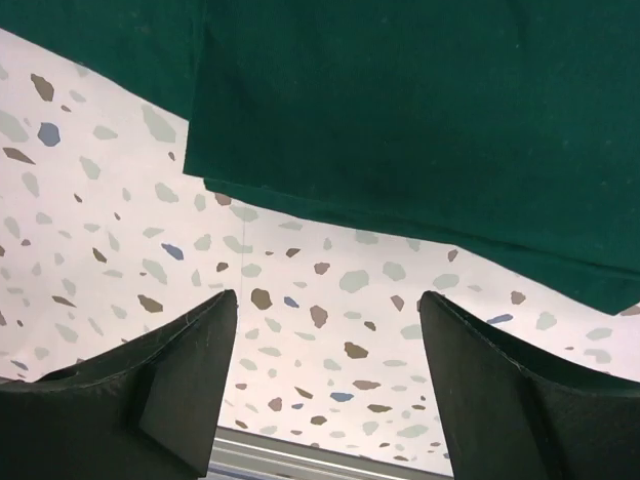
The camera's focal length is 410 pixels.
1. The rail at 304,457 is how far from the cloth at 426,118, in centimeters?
around 34.1 centimeters
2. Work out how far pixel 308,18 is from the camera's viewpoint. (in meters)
around 0.155 meters
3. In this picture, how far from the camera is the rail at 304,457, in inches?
around 15.0 inches
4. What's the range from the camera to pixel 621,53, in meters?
around 0.154 meters
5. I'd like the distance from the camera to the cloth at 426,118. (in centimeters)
around 17.1 centimeters
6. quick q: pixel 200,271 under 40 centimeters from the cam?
yes
